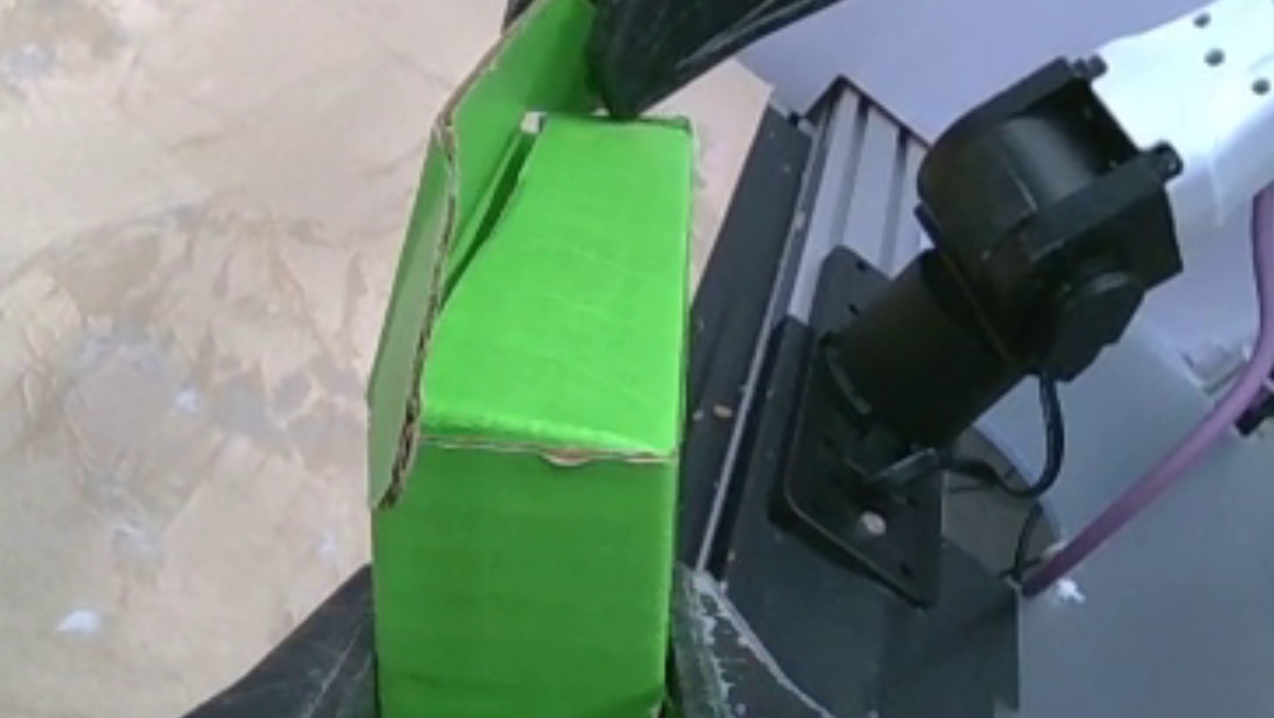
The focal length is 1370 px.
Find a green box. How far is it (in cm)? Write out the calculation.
Pixel: (530, 376)
Edge pixels: (376, 582), (666, 592)
Apparent size = sqrt((666 - 376)^2 + (592 - 582)^2) = 290 px
Physical size: about 2.2 cm
Depth = focal length * physical size / apparent size = 1370 * 2.2 / 290 = 10.4 cm
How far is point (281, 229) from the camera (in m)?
0.430
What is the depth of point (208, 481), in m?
0.349
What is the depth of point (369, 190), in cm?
46.9
